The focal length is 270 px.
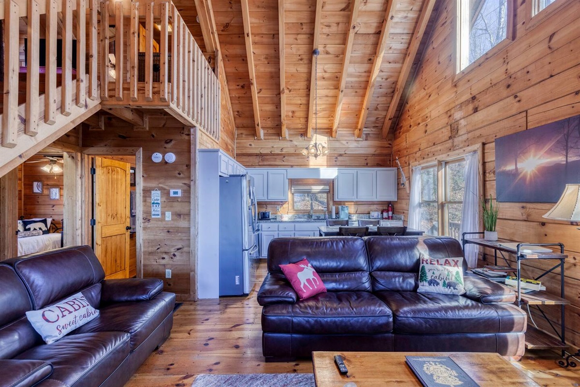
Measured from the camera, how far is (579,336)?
236 cm

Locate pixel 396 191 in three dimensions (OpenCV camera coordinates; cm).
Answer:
(246, -5, 626)

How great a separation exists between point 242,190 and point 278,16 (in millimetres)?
2991

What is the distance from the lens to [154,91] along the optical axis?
2885 mm

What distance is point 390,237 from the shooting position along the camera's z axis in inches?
122

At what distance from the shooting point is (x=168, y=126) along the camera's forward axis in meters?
3.86

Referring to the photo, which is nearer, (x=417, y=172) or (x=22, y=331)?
(x=22, y=331)

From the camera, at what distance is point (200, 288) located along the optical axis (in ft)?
12.7

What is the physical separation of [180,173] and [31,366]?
9.17 ft

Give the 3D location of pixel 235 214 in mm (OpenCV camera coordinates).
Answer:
(-788, 305, 3914)

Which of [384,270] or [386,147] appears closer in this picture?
[384,270]

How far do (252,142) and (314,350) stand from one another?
515 centimetres

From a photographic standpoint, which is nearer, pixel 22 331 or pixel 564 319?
pixel 22 331

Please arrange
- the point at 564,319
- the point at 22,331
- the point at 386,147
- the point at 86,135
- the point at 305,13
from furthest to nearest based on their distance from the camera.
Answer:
1. the point at 386,147
2. the point at 305,13
3. the point at 86,135
4. the point at 564,319
5. the point at 22,331

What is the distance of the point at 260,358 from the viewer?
7.89 feet

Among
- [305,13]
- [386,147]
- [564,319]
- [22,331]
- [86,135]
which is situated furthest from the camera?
[386,147]

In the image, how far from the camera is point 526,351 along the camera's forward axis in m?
2.44

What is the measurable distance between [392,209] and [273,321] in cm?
495

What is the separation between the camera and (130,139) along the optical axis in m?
3.87

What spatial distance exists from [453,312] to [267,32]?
4.95 m

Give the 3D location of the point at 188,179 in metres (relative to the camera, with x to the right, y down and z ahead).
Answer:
(-1.46, -0.20, 3.87)

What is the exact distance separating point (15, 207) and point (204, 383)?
3.09 metres

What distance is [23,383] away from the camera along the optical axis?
4.15 feet
